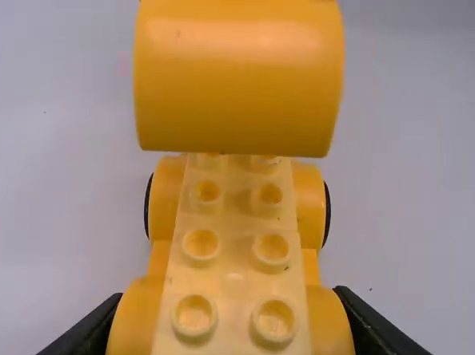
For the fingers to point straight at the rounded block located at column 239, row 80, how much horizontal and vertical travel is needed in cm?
About 0.2 cm to the right and 6.7 cm up.
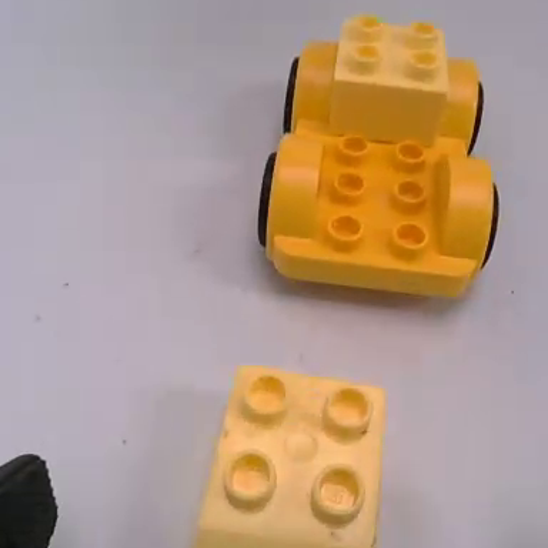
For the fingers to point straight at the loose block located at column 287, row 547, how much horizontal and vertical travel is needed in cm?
About 0.6 cm to the left and 0.9 cm down.
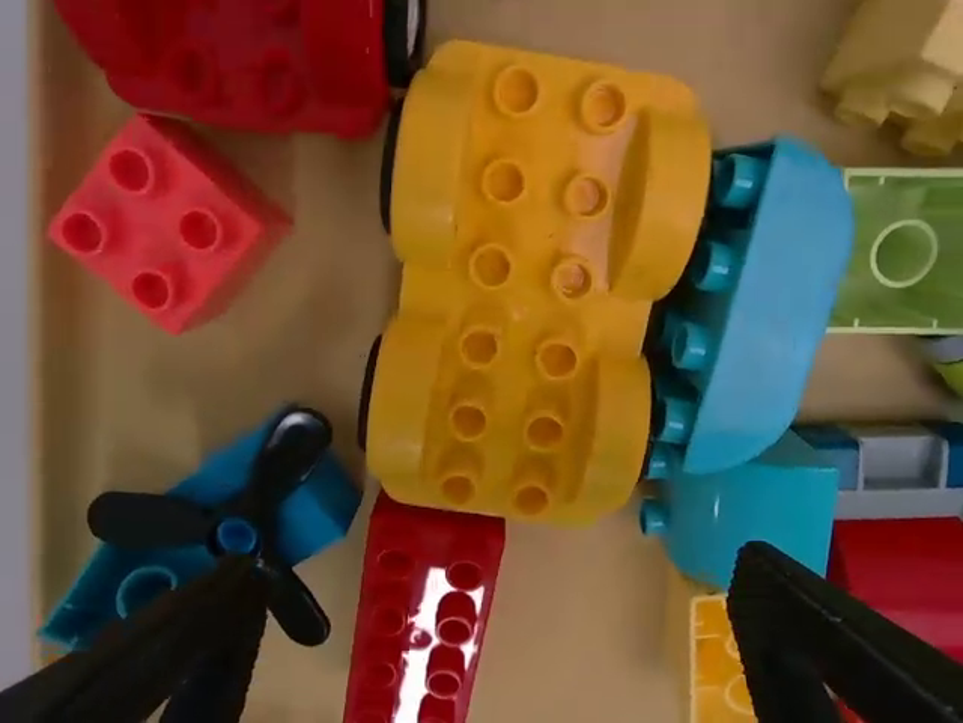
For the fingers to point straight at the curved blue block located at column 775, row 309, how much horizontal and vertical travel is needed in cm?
About 5.3 cm to the right and 3.4 cm up.
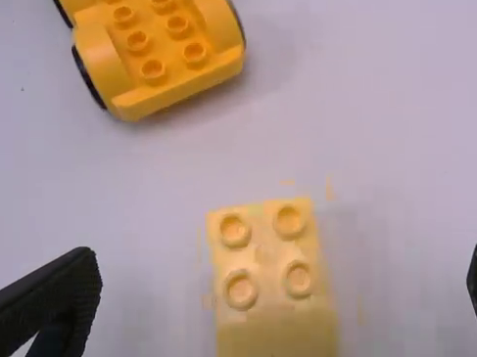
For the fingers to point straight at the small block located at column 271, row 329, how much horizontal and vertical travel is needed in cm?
About 0.3 cm to the left and 1.5 cm down.
